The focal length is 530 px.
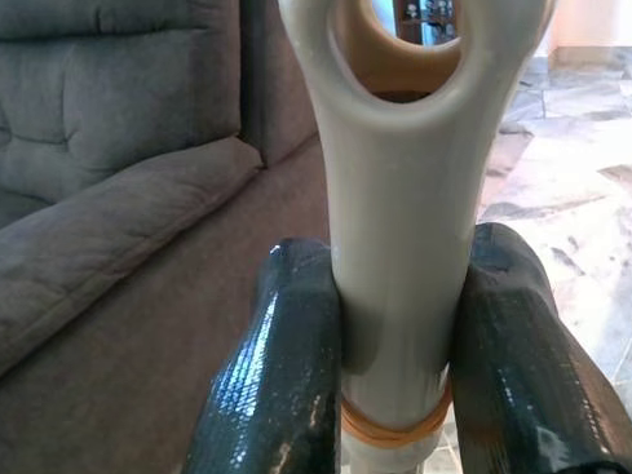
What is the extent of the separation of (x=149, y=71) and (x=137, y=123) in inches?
3.24

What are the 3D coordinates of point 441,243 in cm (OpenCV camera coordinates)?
(1.7, 0.1, 6.9)

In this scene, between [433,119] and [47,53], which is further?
[47,53]

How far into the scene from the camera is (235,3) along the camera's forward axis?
0.846 meters

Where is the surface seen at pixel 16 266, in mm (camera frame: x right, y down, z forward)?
(-360, 36, 664)

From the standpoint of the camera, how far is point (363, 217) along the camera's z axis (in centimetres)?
6.9

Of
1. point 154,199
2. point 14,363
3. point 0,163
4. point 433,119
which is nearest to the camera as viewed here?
point 433,119

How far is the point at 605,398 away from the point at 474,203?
1.13 inches

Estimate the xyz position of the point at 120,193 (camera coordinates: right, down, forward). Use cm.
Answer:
(-28.0, -6.4, 78.5)

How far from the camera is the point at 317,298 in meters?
0.075

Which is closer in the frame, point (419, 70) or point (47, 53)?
point (419, 70)

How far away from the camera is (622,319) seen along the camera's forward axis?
40.92 inches

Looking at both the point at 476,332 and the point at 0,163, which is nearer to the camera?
the point at 476,332

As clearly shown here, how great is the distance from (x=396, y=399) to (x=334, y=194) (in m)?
0.041

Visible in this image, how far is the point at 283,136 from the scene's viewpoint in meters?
0.938

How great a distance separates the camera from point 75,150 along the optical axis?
3.138 ft

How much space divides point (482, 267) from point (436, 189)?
0.023 meters

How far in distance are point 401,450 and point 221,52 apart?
2.697ft

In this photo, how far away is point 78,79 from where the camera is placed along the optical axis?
91.6cm

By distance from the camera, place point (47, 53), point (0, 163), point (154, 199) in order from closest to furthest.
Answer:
1. point (154, 199)
2. point (47, 53)
3. point (0, 163)

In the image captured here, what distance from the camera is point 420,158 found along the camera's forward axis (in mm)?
61

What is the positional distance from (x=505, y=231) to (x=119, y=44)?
883mm

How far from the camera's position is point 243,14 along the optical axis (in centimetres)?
87.0
